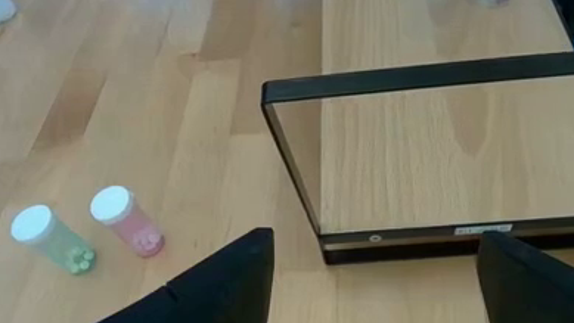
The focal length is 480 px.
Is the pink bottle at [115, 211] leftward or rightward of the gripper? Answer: left
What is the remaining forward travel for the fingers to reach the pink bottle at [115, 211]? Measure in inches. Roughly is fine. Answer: 7 in
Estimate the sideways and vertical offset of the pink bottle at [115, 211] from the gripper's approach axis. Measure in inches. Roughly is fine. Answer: left: 6 in and down: 3 in
